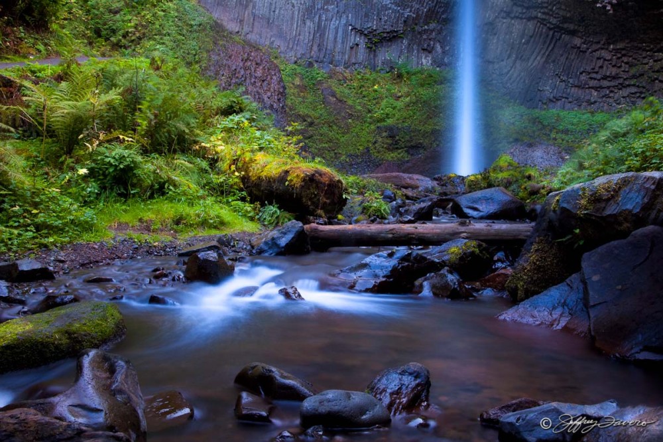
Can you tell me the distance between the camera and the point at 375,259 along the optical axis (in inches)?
241

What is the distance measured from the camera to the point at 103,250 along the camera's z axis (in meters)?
5.82

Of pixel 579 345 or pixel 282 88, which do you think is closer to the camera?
pixel 579 345

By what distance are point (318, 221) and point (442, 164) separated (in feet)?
44.8

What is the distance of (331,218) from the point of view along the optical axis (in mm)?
8750

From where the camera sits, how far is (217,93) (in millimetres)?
12531

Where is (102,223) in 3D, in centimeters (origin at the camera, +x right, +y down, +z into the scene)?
(-320, 3, 641)

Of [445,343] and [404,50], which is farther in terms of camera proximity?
[404,50]

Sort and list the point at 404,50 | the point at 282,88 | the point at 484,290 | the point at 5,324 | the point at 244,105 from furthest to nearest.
the point at 404,50 → the point at 282,88 → the point at 244,105 → the point at 484,290 → the point at 5,324

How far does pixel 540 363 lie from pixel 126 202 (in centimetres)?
624

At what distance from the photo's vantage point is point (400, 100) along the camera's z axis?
77.8 ft

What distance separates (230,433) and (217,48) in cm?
1786

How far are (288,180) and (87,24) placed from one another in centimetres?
1295

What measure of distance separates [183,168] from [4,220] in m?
3.34

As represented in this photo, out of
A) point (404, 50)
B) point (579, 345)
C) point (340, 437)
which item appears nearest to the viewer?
point (340, 437)

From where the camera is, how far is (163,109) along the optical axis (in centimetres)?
853

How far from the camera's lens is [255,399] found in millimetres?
2494

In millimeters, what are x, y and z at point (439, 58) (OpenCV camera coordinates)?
(6023, -9100, 25641)

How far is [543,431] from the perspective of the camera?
81.1 inches

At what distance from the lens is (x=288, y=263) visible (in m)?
6.35

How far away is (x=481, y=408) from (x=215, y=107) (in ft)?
32.9

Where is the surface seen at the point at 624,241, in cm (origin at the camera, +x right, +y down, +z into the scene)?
(250, 17, 392)

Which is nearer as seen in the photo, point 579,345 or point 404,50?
point 579,345
